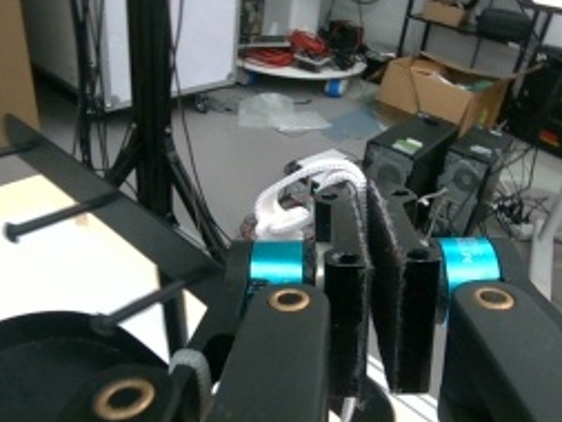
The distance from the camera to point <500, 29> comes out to 8 ft.
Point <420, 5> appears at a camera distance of 10 ft.
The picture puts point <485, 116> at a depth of 8 ft.
